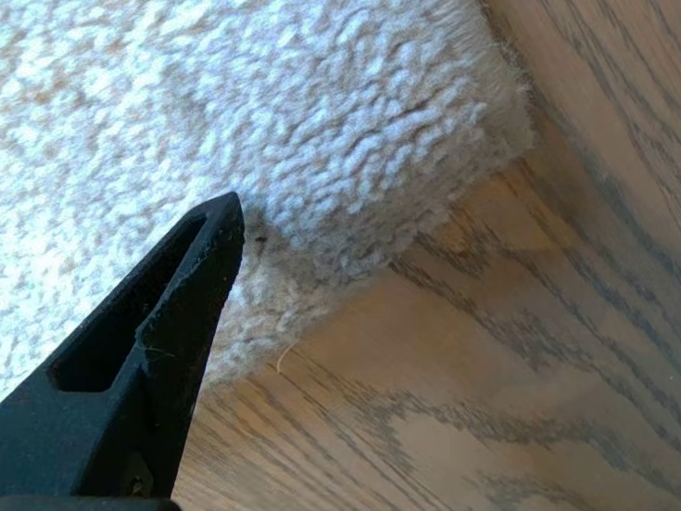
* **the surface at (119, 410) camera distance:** 7.9 cm.
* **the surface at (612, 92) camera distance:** 14.8 cm.
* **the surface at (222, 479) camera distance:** 22.9 cm.
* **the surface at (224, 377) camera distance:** 19.4 cm.
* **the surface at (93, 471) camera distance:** 7.3 cm.
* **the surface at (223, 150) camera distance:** 14.6 cm.
